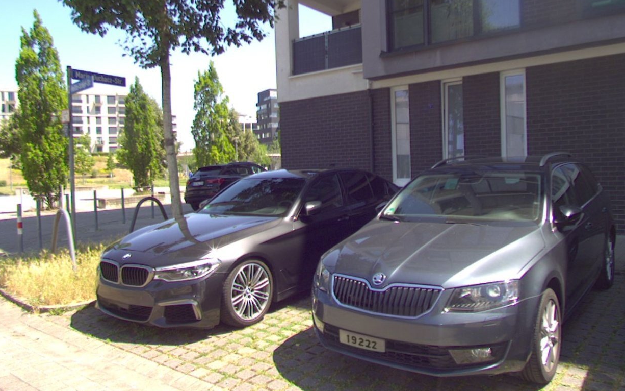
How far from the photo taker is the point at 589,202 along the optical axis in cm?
482

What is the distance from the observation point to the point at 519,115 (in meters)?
9.92

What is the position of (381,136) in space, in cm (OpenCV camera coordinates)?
(159, -132, 1165)

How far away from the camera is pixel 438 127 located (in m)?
10.8

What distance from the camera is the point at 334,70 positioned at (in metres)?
12.3

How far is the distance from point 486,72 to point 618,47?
2.26 metres

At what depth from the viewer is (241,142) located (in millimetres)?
51001

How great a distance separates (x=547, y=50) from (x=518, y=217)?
4629 millimetres

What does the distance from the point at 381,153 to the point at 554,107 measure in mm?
3765

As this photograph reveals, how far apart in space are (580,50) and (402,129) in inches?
153

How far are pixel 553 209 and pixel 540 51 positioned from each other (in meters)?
5.37

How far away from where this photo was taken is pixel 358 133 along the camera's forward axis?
12074 millimetres

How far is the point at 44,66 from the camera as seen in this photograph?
20.0 meters

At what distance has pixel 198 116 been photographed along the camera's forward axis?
1074 inches

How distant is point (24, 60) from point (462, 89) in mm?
16855

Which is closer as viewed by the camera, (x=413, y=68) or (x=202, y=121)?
(x=413, y=68)

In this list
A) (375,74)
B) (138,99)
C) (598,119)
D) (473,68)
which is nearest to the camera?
(598,119)

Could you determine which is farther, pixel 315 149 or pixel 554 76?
pixel 315 149

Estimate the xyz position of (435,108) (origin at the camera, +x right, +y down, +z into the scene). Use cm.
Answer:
(262, -179, 1077)

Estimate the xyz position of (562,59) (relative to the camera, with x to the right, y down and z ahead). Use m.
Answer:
(4.52, -2.39, 9.16)

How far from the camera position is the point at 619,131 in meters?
8.70

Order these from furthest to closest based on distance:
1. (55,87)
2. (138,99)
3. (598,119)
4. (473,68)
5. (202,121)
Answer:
(138,99), (202,121), (55,87), (473,68), (598,119)

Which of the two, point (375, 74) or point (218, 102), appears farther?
point (218, 102)
